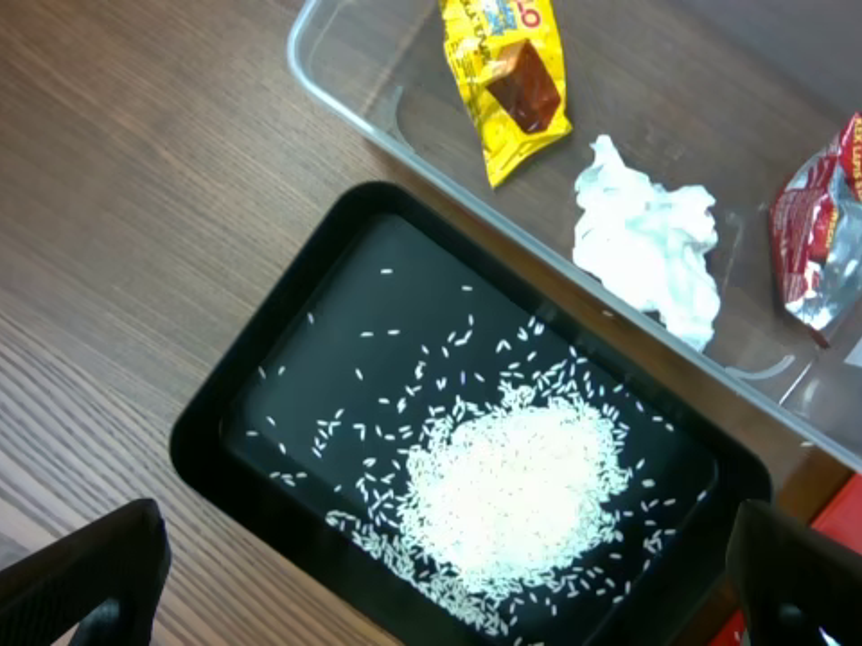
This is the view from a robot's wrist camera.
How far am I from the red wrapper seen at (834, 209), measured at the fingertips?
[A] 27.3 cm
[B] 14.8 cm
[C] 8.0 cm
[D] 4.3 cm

[A]

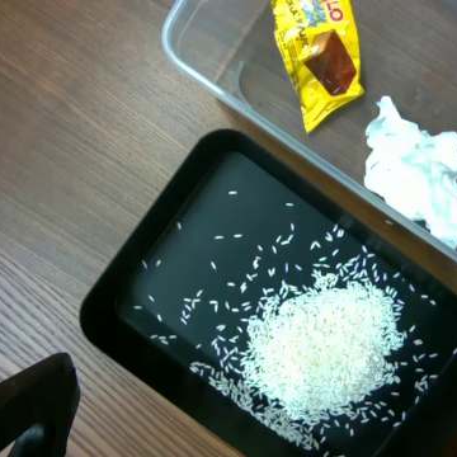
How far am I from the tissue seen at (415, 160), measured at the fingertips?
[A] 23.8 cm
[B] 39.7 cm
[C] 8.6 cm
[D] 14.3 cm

[A]

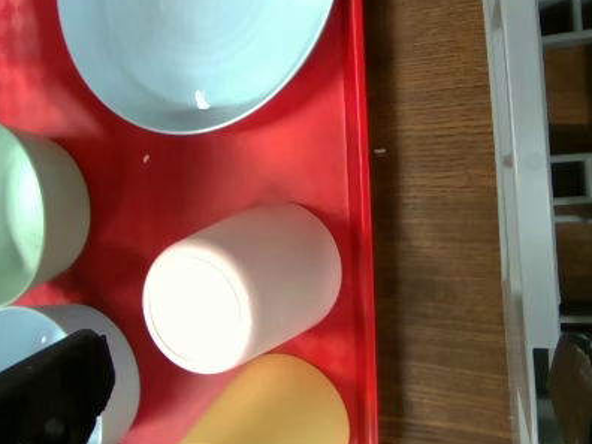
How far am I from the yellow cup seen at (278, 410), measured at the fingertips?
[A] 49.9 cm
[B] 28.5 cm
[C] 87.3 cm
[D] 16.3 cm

[D]

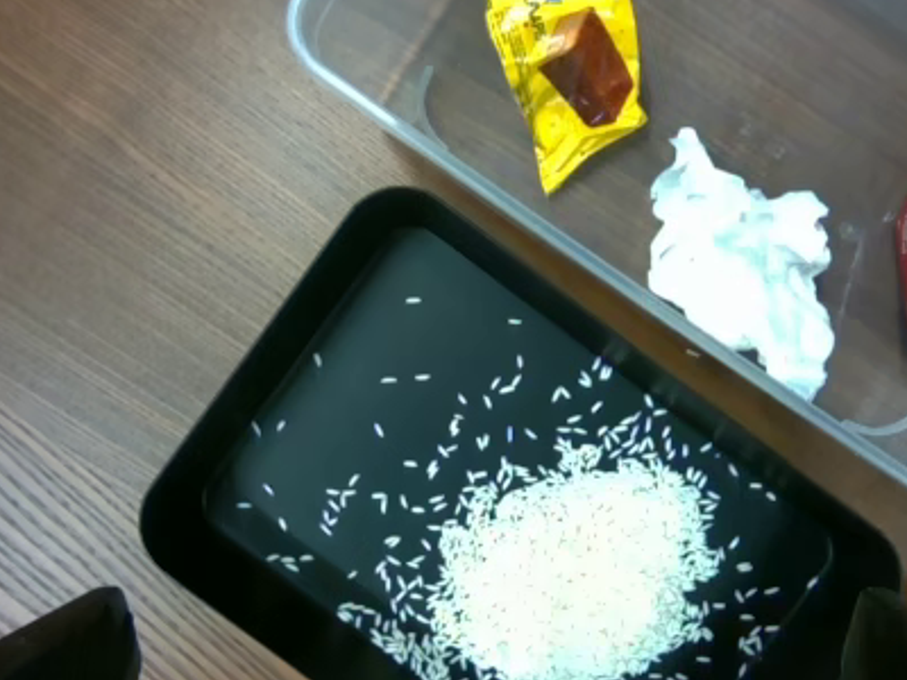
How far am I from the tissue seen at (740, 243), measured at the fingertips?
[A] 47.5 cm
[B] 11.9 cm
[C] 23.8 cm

[C]

